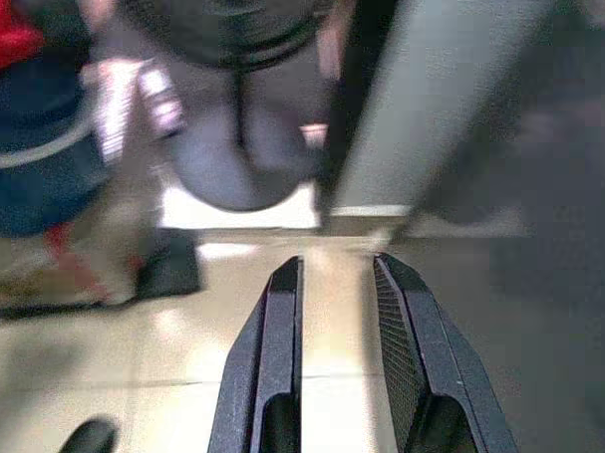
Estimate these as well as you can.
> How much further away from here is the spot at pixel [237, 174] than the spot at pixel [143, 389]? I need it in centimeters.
17.6 centimeters
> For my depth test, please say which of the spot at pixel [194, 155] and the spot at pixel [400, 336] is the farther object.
the spot at pixel [194, 155]
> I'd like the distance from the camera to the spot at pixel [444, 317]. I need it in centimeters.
8.4 centimeters
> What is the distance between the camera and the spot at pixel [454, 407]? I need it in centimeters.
6.8 centimeters
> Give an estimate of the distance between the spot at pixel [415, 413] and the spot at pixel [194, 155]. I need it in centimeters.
88.8 centimeters
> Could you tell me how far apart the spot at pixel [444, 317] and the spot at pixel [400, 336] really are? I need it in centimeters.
1.0 centimeters
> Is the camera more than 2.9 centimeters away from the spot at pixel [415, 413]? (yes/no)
yes
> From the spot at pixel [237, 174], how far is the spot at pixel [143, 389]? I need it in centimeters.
47.4 centimeters
